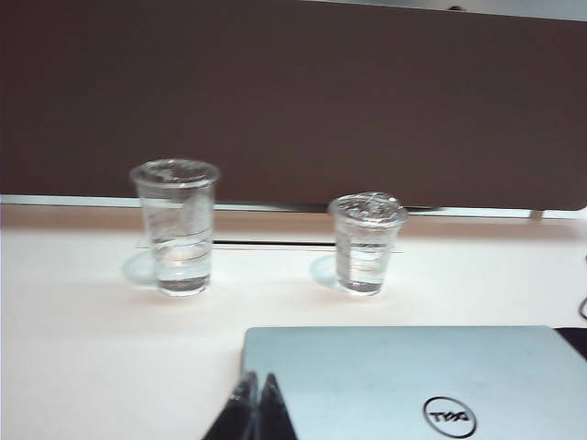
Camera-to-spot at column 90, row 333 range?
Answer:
Along the camera's viewing axis, the spot at column 90, row 333 is 42.8 cm out.
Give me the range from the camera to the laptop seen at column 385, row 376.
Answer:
The estimated depth of the laptop seen at column 385, row 376 from the camera is 36.8 cm.
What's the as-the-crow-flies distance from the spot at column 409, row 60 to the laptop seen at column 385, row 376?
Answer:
The real-world distance between the spot at column 409, row 60 and the laptop seen at column 385, row 376 is approximately 49.0 cm.
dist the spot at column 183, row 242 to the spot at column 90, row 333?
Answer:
The spot at column 183, row 242 and the spot at column 90, row 333 sit about 13.0 cm from each other.
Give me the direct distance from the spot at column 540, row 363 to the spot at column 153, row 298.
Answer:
The distance from the spot at column 540, row 363 to the spot at column 153, row 298 is 41.4 cm.
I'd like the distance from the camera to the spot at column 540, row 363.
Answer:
From the viewpoint of this photo, the spot at column 540, row 363 is 39.5 cm away.
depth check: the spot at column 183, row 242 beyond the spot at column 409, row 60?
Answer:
no
